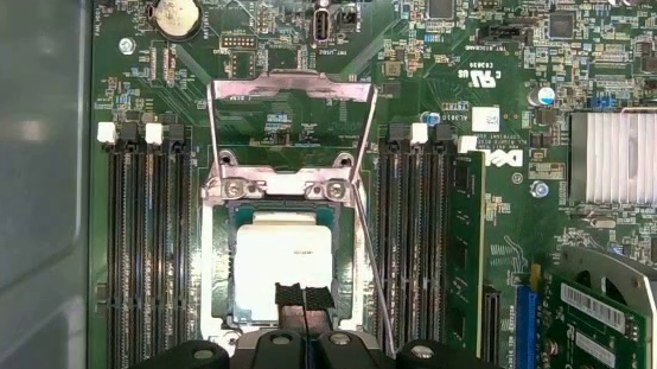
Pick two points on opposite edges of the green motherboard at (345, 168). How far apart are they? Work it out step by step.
Real size ≈ 23.2 cm
Edge pixels: (93, 168), (585, 168)
Size in pixels = 585 - 93 = 492 px
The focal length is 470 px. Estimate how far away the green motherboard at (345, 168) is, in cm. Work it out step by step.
Distance = focal length * real size / size in pixels = 470 * 23.2 / 492 = 22.2 cm
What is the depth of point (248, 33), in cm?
22.2
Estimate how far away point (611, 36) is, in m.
0.23
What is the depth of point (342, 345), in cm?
11.2
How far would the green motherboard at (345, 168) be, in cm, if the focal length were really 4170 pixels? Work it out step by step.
Distance = focal length * real size / size in pixels = 4170 * 23.2 / 492 = 196.6 cm
